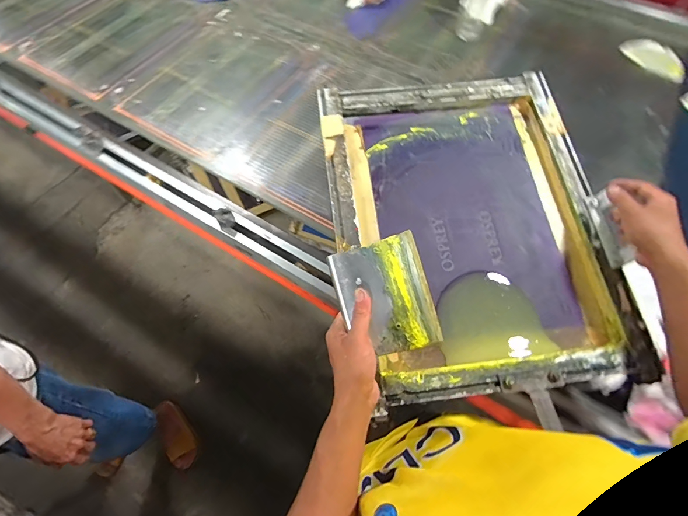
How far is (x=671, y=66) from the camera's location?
37.12 inches

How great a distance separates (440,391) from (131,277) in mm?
1548

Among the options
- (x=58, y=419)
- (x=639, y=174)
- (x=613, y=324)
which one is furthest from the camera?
(x=639, y=174)

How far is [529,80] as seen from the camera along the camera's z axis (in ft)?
2.144

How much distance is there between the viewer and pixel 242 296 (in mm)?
1581

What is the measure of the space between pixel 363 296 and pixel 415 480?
0.193 m

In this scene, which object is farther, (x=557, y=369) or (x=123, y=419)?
(x=123, y=419)

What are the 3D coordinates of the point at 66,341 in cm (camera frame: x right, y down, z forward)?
(-113.7, 34.1, 146.2)

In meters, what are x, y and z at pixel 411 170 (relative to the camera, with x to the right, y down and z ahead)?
(0.118, -0.153, 0.621)

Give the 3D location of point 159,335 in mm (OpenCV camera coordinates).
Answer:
(-772, 325, 1487)

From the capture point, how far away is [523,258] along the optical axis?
0.570 meters

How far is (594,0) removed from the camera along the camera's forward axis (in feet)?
3.557

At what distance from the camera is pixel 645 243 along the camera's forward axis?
47.3 cm

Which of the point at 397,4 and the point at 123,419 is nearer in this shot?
the point at 123,419

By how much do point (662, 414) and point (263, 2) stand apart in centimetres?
147.0

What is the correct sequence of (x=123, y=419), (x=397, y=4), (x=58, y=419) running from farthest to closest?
(x=397, y=4) > (x=123, y=419) > (x=58, y=419)

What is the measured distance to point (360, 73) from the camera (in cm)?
99.3

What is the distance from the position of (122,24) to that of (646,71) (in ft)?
4.982

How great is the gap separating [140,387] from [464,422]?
4.427 feet

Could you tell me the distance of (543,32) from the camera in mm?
1039

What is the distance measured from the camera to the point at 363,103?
2.092 ft

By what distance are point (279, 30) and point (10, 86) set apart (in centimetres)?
72.6

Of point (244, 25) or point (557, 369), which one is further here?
point (244, 25)
